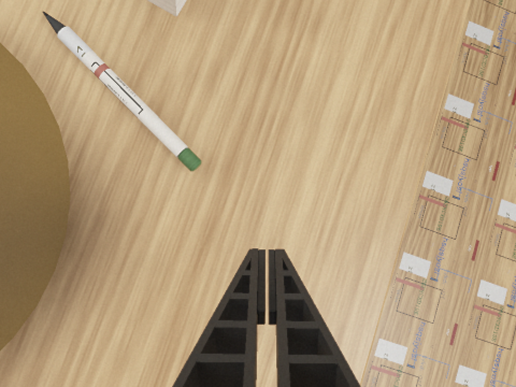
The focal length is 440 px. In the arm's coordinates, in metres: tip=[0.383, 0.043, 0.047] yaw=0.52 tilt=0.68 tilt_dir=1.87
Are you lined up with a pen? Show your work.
Pen: at (125, 94)
Where the gripper would land if lowered straight down: (237, 249)
Gap right in the picture ≈ -0.065 m
Gap up in the picture ≈ 0.087 m
Picture right, in the arm's axes = (cos(yaw), sin(yaw)) = (cos(0.52), sin(0.52)) = (0.868, 0.497)
Picture up, in the arm's axes = (-sin(yaw), cos(yaw)) = (-0.497, 0.868)
Move = gap right · picture right + gap up · picture up = -0.065 · (0.868, 0.497) + 0.087 · (-0.497, 0.868) = (-0.100, 0.043) m
Target = tip + move = (0.383, 0.043) + (-0.100, 0.043) = (0.283, 0.086) m
Distance to move = √((-0.100)² + 0.043²) = 0.109 m
Lined up (within 0.02 m)? 0.109 ≥ 0.02, so no
